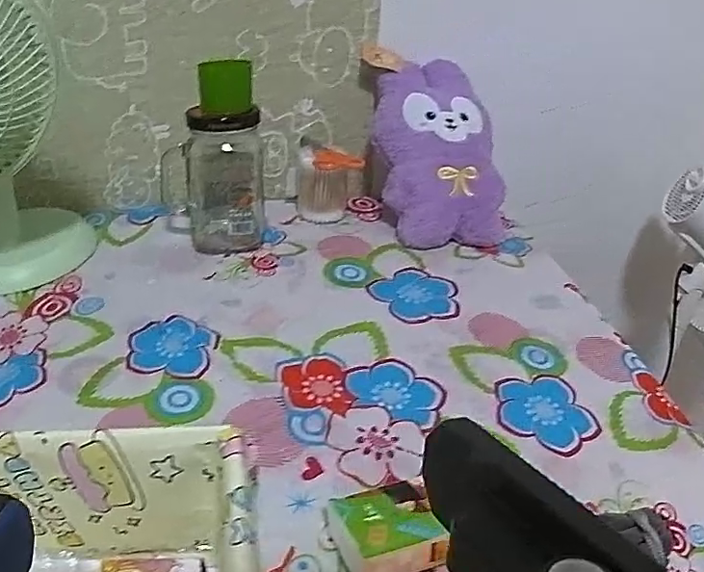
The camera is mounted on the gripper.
> How far is the surface at (94, 485) from me, looking through this camera?
(A) 45.4 cm
(B) 23.7 cm
(C) 87.0 cm
(D) 12.3 cm
B
> What's the distance from my viewpoint to the surface at (420, 538)?
(A) 13.1 cm
(B) 27.5 cm
B
> Camera distance of the surface at (615, 86)?
(A) 22.1 cm
(B) 12.1 cm
(C) 74.2 cm
(D) 40.5 cm
C
> What's the z-distance of the surface at (493, 487) from the camera?
(A) 2.2 cm
(B) 4.3 cm
(C) 8.4 cm
C
> Report the depth value at the surface at (229, 472).
(A) 52.5 cm
(B) 14.5 cm
(C) 22.3 cm
(D) 34.2 cm
C
> If you stretched a string from the surface at (420, 538) straight to the surface at (3, 339), how long would it be?
(A) 8.9 cm
(B) 38.0 cm
(C) 18.4 cm
(D) 78.4 cm
B
> Please tell me the depth of the surface at (3, 548) as seen from the camera.
(A) 29.6 cm
(B) 15.9 cm
(C) 8.5 cm
C
> Please report the distance between the lens and the surface at (3, 339).
(A) 25.0 cm
(B) 44.2 cm
B
